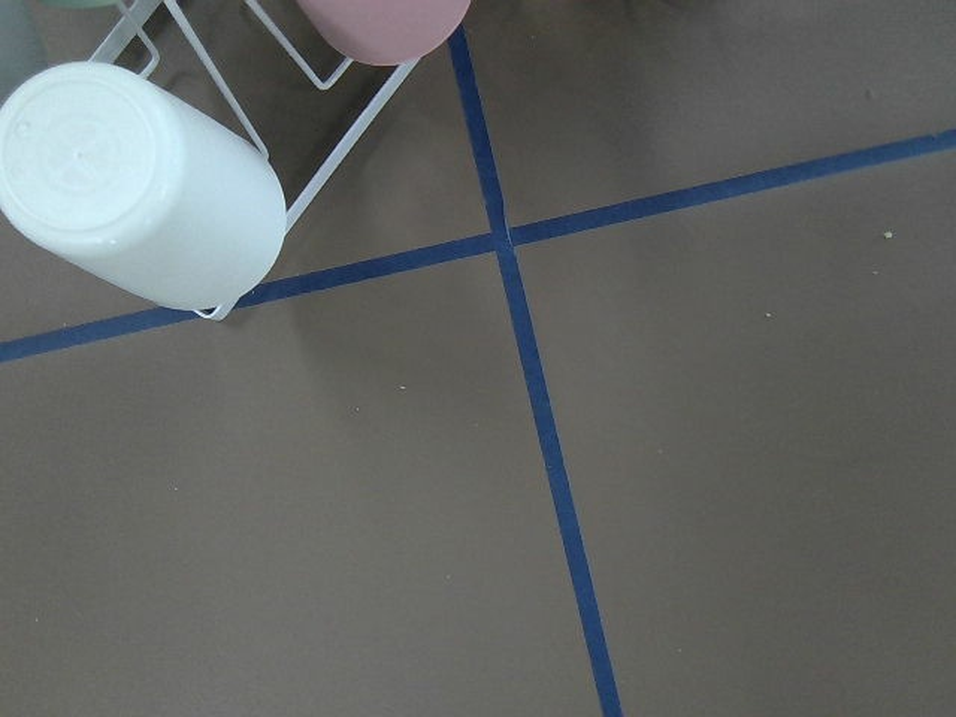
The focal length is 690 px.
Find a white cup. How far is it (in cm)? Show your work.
Location: (121, 178)
Edges: (91, 273), (181, 102)
Apparent size = √((181 - 91)² + (273 - 102)²) = 193 px
Physical size ≈ 5.8 cm
Distance from the camera = focal length · physical size / apparent size = 690 · 5.8 / 193 = 20.7 cm
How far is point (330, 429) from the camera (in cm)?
35.6
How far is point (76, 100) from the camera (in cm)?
19.6
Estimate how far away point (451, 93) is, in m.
0.361
